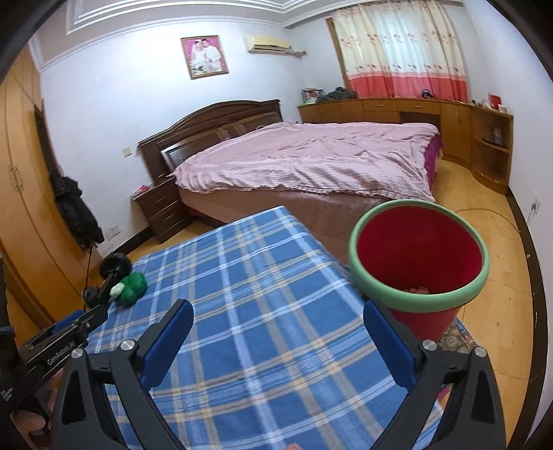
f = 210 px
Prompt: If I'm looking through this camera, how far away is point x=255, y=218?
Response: Around 51.5 cm.

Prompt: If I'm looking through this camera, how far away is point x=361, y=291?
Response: Around 27.1 cm.

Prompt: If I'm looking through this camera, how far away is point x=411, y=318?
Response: Around 21.8 cm.

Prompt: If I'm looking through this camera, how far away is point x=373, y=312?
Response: Around 9.4 cm.

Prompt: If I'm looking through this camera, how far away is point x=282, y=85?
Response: Around 273.9 cm.

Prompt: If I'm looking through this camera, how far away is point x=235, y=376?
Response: Around 20.8 cm.

